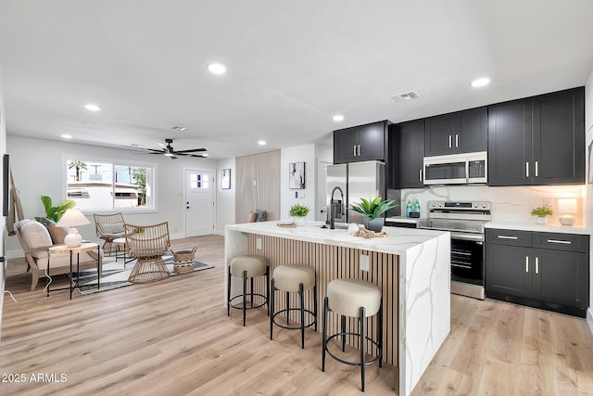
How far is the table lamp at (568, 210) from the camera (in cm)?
334.2
